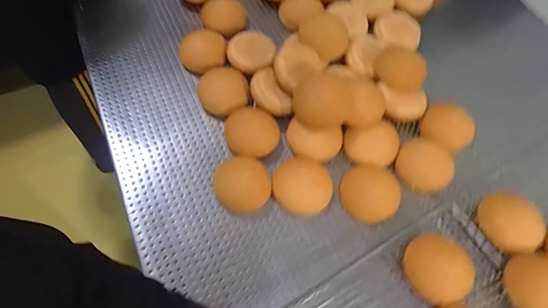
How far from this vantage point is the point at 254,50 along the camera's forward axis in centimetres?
70.7

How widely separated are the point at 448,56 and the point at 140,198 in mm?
1062

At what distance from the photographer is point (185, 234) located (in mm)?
589

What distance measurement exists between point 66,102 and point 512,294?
1.365 metres

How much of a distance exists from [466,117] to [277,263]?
0.470 meters

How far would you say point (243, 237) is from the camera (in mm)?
603

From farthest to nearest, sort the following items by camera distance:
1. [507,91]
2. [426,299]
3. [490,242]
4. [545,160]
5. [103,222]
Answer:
[103,222] > [507,91] > [545,160] > [490,242] > [426,299]

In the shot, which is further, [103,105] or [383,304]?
[103,105]

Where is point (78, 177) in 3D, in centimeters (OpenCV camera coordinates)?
(-90.9, 10.8, 161.3)

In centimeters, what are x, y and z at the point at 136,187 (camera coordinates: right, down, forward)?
(-24.1, 5.9, 61.4)

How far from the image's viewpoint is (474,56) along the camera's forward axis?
1.172 meters

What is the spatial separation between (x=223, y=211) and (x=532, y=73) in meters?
1.075

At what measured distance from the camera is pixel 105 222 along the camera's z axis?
1.629 meters

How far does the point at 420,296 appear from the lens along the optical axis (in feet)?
1.871

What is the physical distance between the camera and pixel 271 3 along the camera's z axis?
889mm

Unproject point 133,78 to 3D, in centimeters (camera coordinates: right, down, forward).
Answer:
(-29.3, -15.6, 72.7)

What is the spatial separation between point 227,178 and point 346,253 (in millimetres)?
235

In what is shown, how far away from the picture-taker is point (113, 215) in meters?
1.641

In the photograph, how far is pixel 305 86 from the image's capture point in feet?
2.137

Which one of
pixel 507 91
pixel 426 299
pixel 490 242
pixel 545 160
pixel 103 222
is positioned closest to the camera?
pixel 426 299

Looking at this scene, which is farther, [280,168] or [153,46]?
[153,46]

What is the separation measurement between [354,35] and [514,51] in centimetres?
66.4

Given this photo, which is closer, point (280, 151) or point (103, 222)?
point (280, 151)
